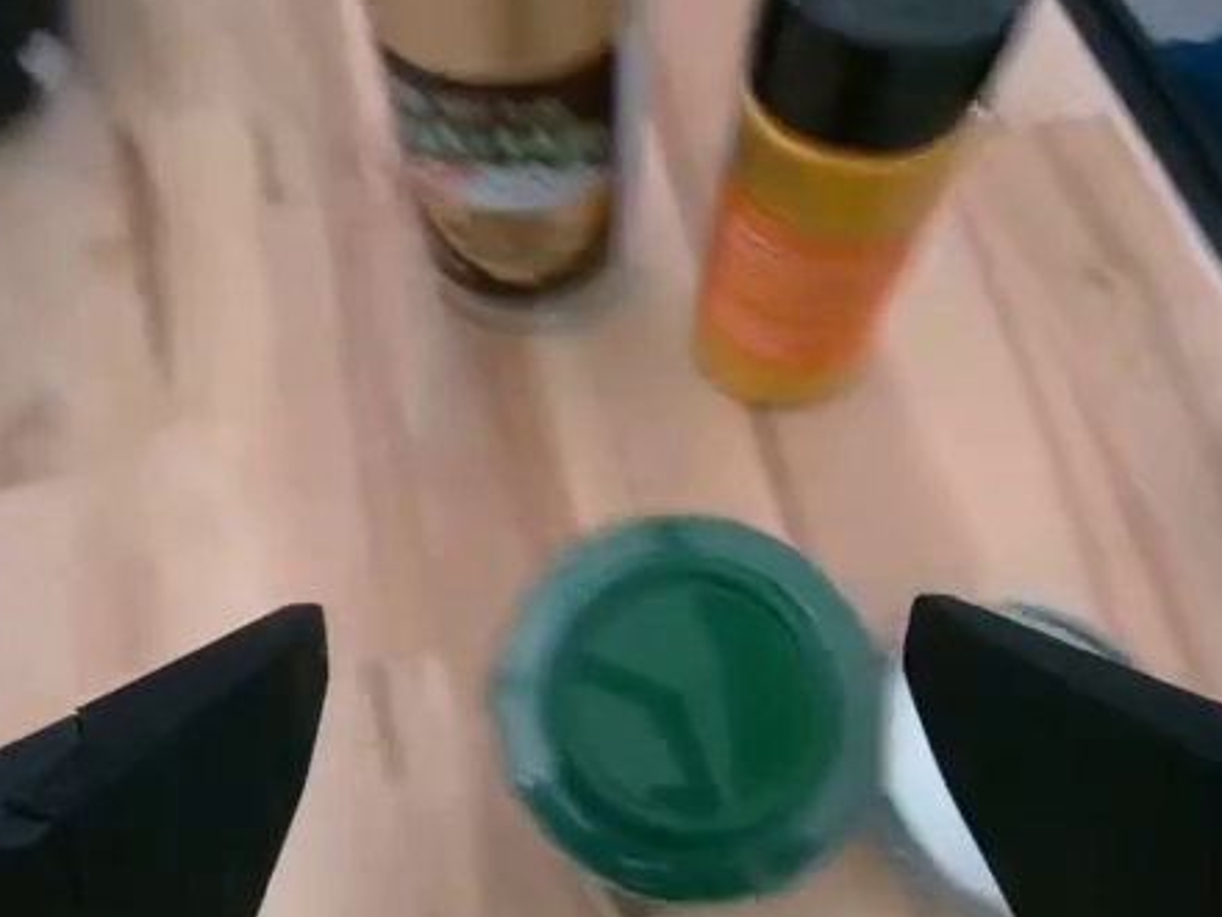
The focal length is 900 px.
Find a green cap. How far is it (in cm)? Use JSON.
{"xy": [684, 696], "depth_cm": 10.3}
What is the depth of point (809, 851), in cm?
9.5
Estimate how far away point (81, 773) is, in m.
0.065
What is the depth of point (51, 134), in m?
0.287
